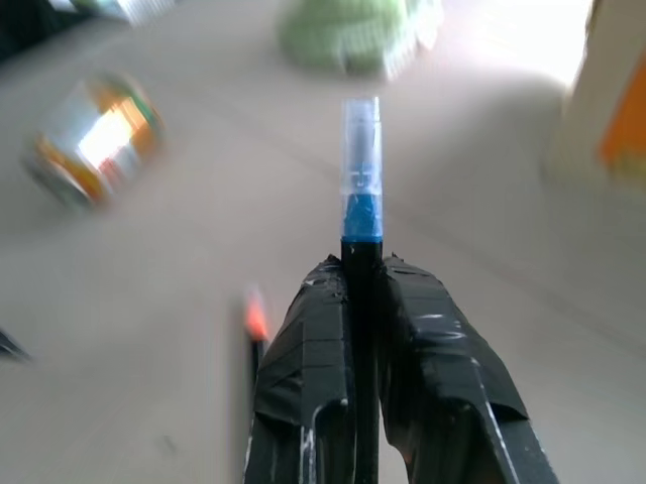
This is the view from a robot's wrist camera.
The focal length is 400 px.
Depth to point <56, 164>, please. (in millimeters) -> 312 mm or so.
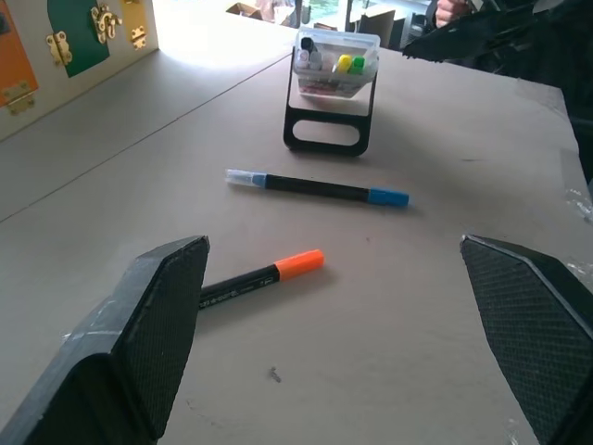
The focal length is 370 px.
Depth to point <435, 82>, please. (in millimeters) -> 497 mm or so.
